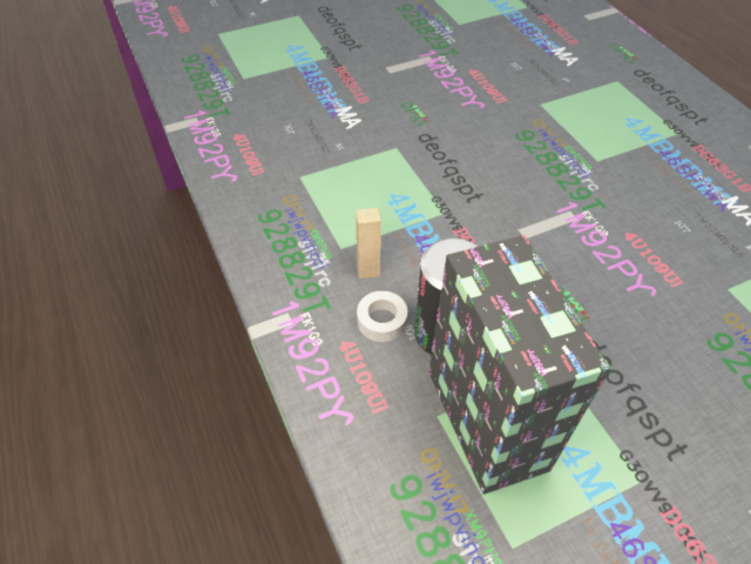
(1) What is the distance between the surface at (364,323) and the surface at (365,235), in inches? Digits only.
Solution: 3.7
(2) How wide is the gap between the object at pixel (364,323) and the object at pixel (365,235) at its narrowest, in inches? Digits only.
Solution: 1.4
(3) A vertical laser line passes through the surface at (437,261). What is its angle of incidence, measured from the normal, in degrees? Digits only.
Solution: 0
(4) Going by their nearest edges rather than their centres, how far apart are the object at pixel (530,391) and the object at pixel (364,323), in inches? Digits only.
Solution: 2.1
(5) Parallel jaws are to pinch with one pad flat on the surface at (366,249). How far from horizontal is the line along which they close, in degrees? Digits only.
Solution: 0
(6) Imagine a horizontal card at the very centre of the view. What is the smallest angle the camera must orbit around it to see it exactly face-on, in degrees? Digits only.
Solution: 38
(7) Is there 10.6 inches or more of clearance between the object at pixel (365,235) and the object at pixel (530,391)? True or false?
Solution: False
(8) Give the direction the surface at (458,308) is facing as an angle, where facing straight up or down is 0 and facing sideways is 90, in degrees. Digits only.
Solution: 90
